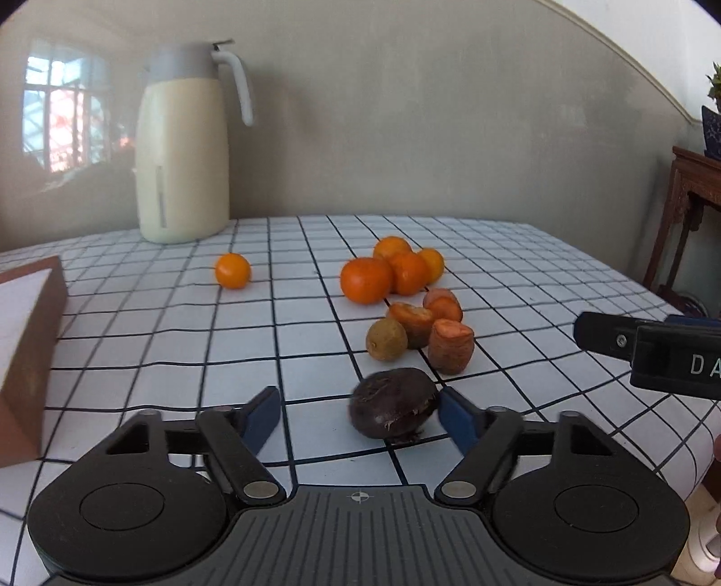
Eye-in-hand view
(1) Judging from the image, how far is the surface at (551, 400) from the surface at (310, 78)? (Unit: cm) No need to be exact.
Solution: 54 centimeters
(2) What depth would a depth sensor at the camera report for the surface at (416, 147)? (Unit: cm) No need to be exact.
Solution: 54 centimeters
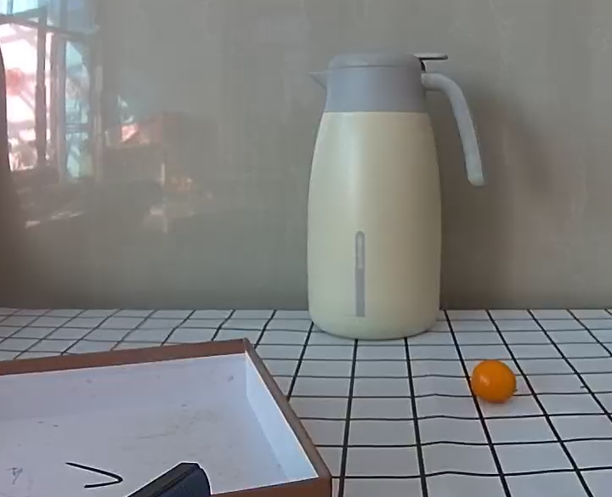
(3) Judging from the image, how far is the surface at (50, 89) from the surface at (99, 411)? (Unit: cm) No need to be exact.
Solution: 48 centimeters
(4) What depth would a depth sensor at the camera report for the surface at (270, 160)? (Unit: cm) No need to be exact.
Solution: 73 centimeters
